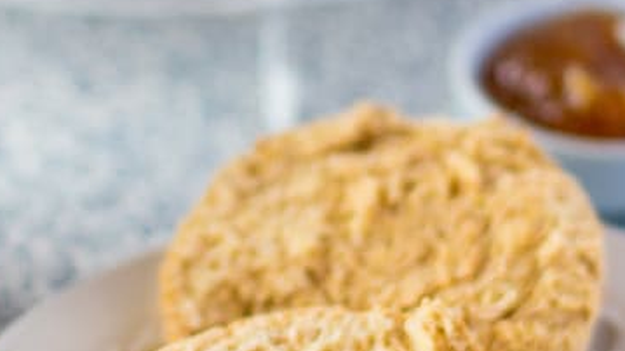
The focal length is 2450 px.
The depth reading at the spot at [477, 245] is 419 millimeters.
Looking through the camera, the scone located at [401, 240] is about 421 millimeters away.
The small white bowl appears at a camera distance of 461 millimeters.
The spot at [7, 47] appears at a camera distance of 527 millimeters.
